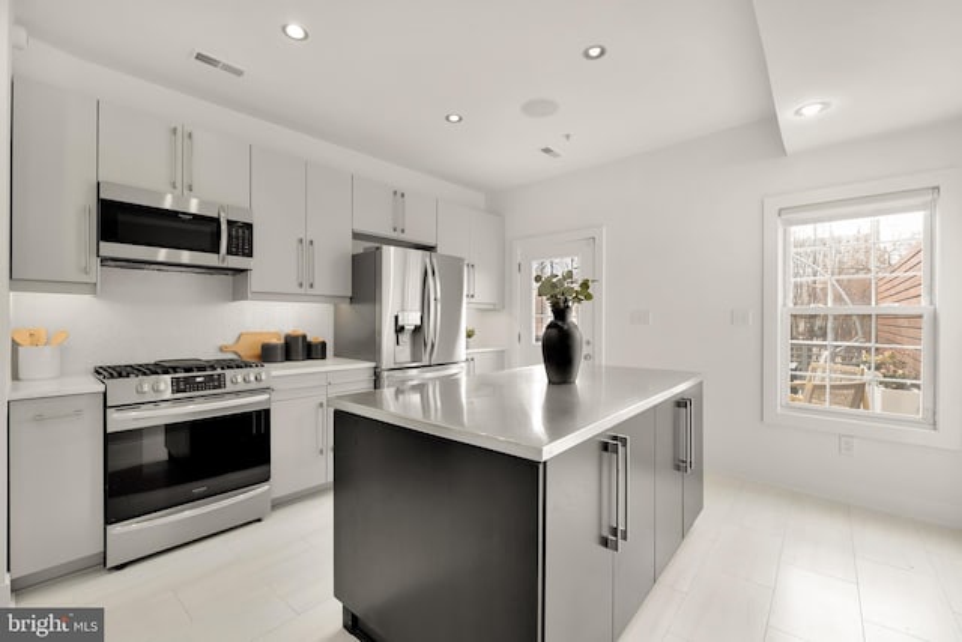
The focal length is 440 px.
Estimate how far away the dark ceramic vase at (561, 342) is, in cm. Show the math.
Edge pixels: (561, 299), (561, 385)
Real size ≈ 39.7 cm
Size in pixels = 385 − 299 = 86 px
Depth = focal length × real size ÷ size in pixels = 440 × 39.7 ÷ 86 = 203.1 cm
